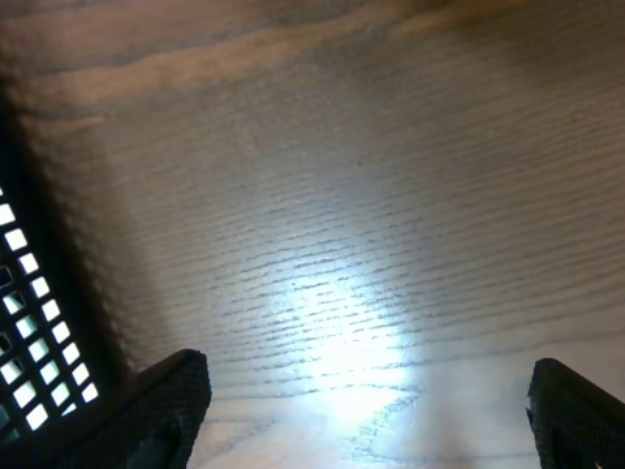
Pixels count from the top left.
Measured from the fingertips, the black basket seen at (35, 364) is 6.9 inches away.
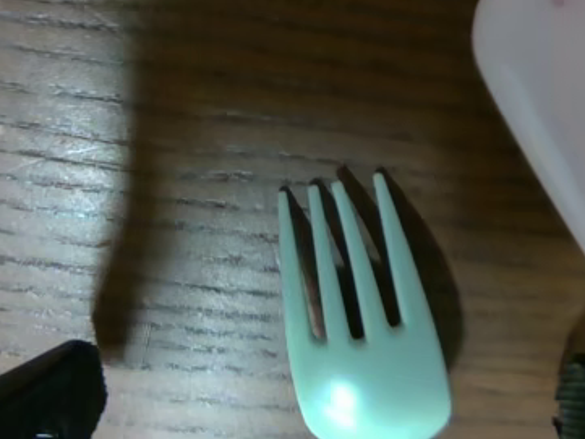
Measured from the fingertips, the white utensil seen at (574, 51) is 2.7 inches away.
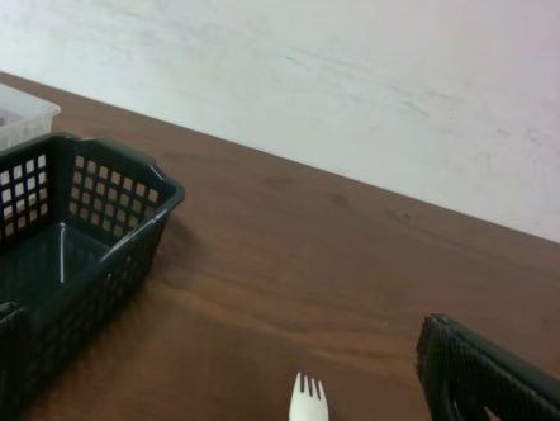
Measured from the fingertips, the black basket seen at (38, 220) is 11.9 inches away.
